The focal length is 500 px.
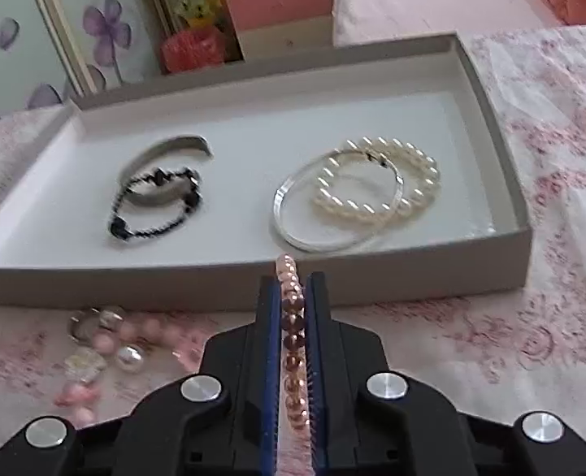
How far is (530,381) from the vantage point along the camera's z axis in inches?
6.54

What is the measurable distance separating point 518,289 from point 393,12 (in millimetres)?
1231

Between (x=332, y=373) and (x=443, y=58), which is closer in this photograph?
(x=332, y=373)

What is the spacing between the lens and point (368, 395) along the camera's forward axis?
76 millimetres

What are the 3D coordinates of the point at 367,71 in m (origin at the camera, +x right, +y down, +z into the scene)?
(0.054, -0.118, 0.342)

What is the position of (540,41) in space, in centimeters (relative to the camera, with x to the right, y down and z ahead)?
(20.4, -15.4, 35.1)

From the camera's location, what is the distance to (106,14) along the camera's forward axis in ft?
5.65

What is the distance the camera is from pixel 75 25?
5.029ft

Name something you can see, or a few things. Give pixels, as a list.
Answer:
- thin silver bangle [293,222]
- peach-pink pearl bracelet [291,343]

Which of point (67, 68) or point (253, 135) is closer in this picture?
point (253, 135)

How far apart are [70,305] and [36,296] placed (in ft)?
0.07

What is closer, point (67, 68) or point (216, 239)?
point (216, 239)

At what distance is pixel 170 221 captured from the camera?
28.8 cm

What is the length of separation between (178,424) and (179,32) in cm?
244.4

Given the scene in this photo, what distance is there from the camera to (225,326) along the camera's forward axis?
22.2cm

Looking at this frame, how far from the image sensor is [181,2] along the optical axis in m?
1.99

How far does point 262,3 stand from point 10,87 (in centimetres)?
104.6

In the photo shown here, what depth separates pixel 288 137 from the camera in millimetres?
324
